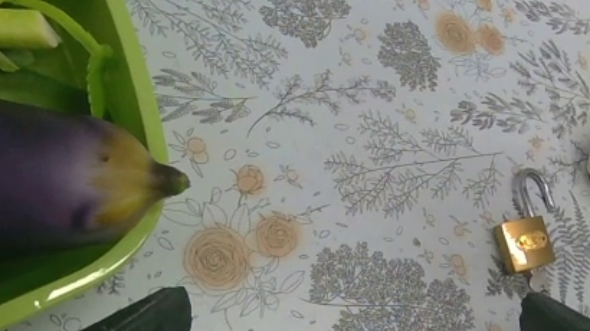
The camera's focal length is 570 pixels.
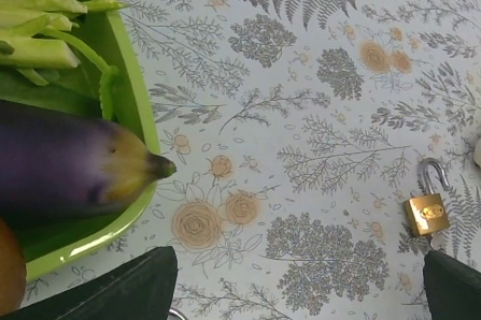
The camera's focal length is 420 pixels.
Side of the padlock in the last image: right.
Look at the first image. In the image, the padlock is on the right.
